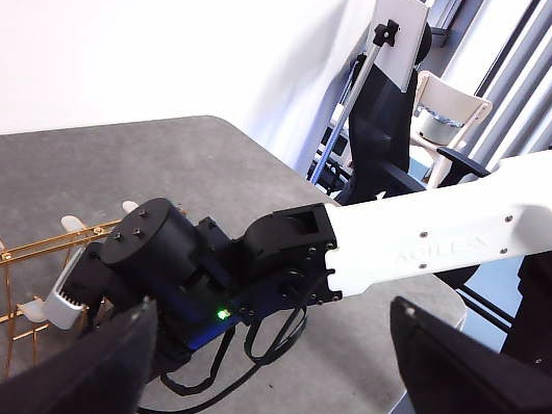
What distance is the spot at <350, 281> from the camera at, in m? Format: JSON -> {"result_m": 0.358}
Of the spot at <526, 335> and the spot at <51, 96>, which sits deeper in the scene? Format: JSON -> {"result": "spot at <51, 96>"}
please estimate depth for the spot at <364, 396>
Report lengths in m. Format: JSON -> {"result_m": 0.657}
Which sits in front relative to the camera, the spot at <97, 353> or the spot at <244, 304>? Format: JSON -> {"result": "spot at <97, 353>"}
